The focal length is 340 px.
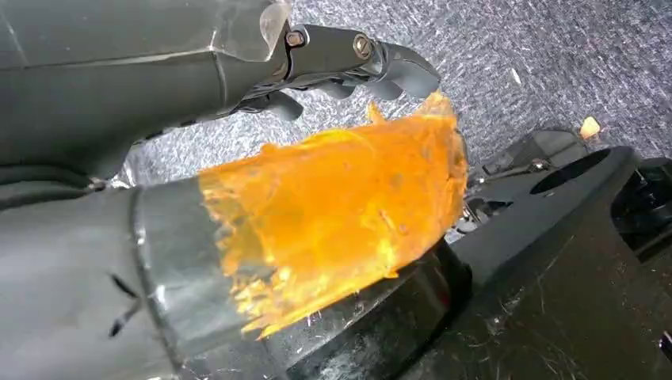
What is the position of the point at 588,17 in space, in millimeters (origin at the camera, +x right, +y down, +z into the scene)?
(347, -246, 472)

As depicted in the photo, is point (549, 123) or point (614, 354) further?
point (549, 123)

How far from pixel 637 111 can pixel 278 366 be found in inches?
23.36

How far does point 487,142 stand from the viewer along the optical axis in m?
0.57

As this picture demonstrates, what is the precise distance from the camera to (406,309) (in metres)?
0.10

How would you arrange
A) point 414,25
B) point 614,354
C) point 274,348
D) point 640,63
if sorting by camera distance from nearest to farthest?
point 274,348 → point 614,354 → point 640,63 → point 414,25

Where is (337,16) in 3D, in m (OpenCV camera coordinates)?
(-0.008, -0.345, 0.662)

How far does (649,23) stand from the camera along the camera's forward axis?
44.6 cm

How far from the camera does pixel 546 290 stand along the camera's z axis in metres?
0.11

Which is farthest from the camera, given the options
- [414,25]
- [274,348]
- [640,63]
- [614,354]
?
[414,25]

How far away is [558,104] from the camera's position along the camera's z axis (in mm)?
508

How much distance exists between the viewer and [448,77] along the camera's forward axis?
22.85 inches

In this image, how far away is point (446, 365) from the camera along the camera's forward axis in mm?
92

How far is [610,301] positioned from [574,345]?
27mm

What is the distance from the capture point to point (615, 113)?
18.86 inches

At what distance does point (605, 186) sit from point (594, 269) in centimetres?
4.8

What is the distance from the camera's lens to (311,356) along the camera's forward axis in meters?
0.09

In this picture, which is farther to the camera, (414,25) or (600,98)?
(414,25)

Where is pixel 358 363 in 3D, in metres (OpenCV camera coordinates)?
(0.005, 0.047, 0.092)

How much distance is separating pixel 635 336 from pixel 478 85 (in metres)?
0.51

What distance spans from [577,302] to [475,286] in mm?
34

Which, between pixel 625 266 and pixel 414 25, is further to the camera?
pixel 414 25

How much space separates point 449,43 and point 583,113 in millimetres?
233
